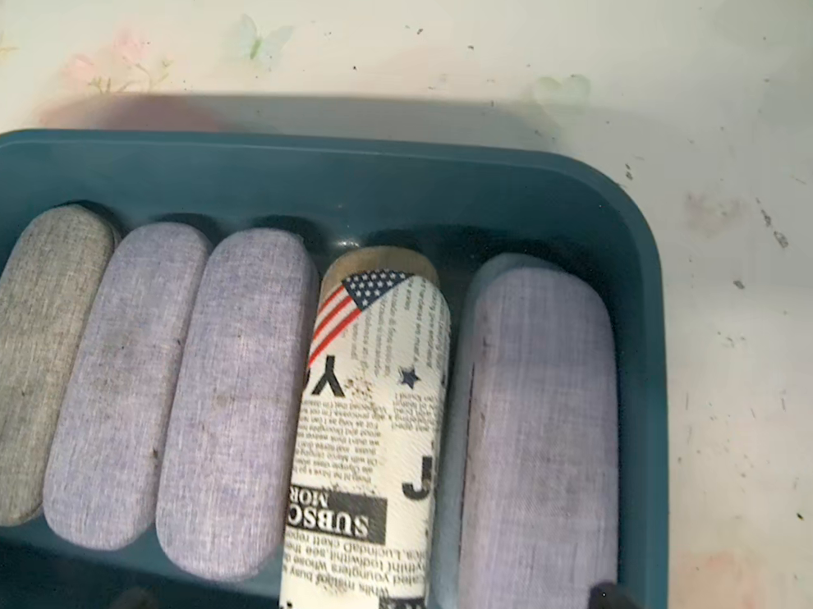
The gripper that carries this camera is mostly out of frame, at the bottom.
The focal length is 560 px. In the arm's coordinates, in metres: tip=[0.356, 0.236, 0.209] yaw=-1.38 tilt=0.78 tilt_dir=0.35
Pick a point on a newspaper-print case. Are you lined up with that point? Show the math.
Newspaper-print case: at (366, 466)
Where the gripper would land if lowered straight down: (406, 536)
Offset right in the picture ≈ -0.015 m
Offset up in the picture ≈ 0.024 m
Picture right, in the arm's axes = (cos(yaw), sin(yaw)) = (cos(-1.38), sin(-1.38)) = (0.190, -0.982)
Picture up, in the arm's axes = (-sin(yaw), cos(yaw)) = (0.982, 0.190)
Move = offset right * picture right + offset up * picture up = -0.015 * (0.190, -0.982) + 0.024 * (0.982, 0.190) = (0.021, 0.019) m
New position = tip + move = (0.356, 0.236) + (0.021, 0.019) = (0.377, 0.255) m
Distance to move = sqrt(0.021^2 + 0.019^2) = 0.028 m
Lined up (within 0.02 m)? 0.028 >= 0.02, so no
